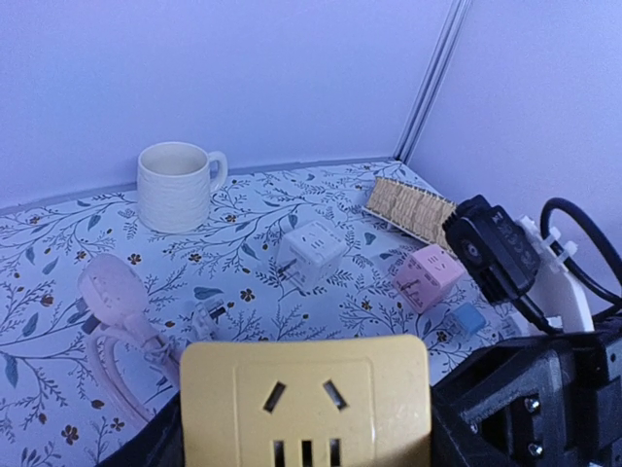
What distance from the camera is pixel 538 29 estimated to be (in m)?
0.45

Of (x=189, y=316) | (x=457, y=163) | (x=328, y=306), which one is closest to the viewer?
(x=189, y=316)

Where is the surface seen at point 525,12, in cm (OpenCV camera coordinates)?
(43.0, -42.9, 46.1)

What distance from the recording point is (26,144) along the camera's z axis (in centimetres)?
33.3

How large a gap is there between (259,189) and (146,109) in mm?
217

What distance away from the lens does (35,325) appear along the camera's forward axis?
9.81 inches

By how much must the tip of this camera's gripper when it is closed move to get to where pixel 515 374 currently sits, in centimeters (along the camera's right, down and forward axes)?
(8.1, 0.5, 1.1)

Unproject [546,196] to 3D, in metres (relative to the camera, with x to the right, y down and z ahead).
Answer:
(0.462, -0.064, 0.527)

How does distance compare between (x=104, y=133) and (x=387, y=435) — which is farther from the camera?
(x=104, y=133)

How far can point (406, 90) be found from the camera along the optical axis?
2.211ft

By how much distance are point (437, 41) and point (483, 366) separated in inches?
27.92

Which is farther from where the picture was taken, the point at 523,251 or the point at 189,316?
the point at 189,316

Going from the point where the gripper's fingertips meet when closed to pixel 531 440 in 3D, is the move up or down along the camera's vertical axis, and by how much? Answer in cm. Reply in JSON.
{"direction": "down", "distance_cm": 3.3}

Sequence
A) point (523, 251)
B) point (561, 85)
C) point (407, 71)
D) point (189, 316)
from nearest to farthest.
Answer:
point (523, 251)
point (189, 316)
point (561, 85)
point (407, 71)

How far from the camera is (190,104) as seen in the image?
45.0 centimetres

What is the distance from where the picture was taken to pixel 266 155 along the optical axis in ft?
1.95

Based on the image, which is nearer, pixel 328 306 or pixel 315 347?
pixel 315 347

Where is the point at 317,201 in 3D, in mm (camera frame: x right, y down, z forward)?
(15, -44, 534)

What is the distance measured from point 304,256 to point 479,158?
506mm

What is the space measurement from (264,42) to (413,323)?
1.469 ft

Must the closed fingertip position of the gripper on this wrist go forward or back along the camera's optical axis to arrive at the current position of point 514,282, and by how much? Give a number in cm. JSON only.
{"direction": "forward", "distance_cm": 3.5}

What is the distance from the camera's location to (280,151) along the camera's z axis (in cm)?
60.4

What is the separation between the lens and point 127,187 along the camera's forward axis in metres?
0.45

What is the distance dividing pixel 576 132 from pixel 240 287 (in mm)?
623

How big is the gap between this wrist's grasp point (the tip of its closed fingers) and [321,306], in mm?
283

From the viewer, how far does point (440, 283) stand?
365mm

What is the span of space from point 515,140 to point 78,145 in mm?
768
